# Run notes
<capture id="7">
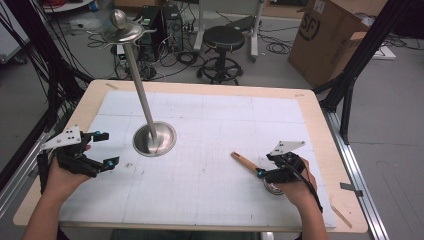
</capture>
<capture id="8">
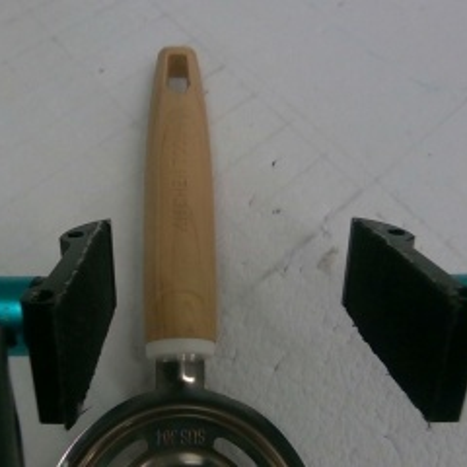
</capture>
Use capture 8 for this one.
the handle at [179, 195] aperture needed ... 0.9 in
